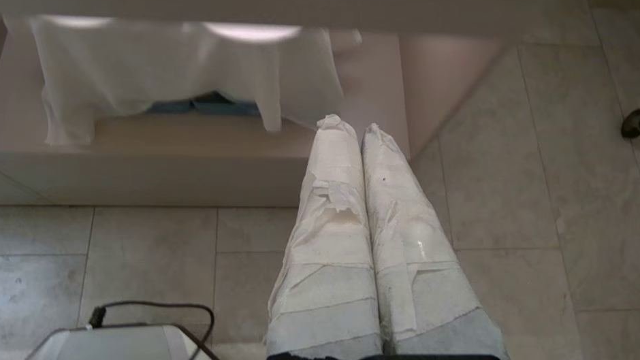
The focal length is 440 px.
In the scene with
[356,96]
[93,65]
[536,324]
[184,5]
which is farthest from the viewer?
[536,324]

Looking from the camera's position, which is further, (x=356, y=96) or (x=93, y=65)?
(x=356, y=96)

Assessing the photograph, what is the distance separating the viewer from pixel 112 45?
67.4 centimetres

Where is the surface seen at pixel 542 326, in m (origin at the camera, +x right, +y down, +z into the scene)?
(0.633, 0.415, 1.250)

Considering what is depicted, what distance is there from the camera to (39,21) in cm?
63.7

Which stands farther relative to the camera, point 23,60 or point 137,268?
point 137,268

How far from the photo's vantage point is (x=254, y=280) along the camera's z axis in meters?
1.196

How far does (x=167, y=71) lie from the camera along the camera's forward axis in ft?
2.393

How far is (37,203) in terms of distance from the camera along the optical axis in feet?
3.710

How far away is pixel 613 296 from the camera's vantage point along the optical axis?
129.6 cm

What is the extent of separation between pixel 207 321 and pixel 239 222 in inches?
10.59

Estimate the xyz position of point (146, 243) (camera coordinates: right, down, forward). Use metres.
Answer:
(-0.464, 0.169, 1.188)

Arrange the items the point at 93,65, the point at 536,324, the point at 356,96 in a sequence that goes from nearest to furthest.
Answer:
the point at 93,65
the point at 356,96
the point at 536,324

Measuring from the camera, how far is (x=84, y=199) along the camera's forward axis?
1.117 metres

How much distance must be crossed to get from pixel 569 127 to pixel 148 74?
1314 mm

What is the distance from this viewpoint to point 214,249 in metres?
1.204

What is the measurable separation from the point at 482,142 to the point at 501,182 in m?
0.138

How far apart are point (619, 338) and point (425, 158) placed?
753 mm

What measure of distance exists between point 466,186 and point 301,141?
679mm

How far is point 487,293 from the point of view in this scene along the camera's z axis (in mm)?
1261

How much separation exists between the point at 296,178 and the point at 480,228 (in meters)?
0.644

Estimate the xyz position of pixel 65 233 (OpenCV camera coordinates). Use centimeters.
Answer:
(-67.4, 14.0, 117.1)
